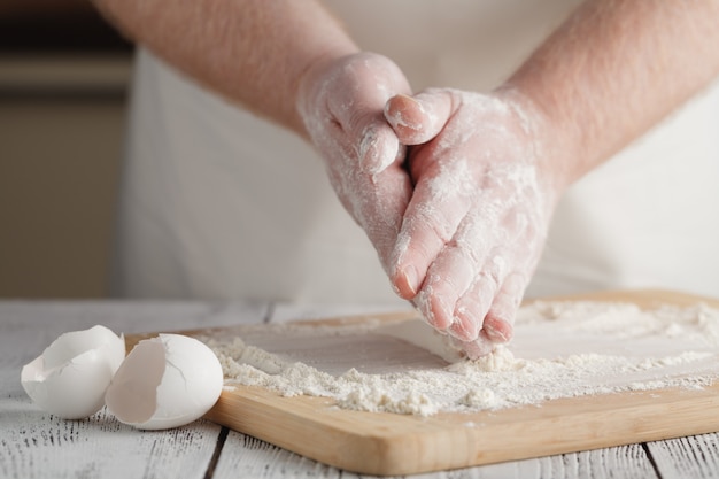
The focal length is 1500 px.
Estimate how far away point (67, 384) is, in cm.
65.0
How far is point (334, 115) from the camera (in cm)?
77.0
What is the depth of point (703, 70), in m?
0.891
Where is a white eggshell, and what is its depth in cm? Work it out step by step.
Position in the image: (165, 383)
Opposite edges: (107, 406), (218, 362)
Size in the image = √((218 − 107)² + (406 − 362)²) = 119 px
Real size ≈ 5.2 cm
Distance = focal length × real size ÷ size in the image = 1500 × 5.2 ÷ 119 = 65.5 cm
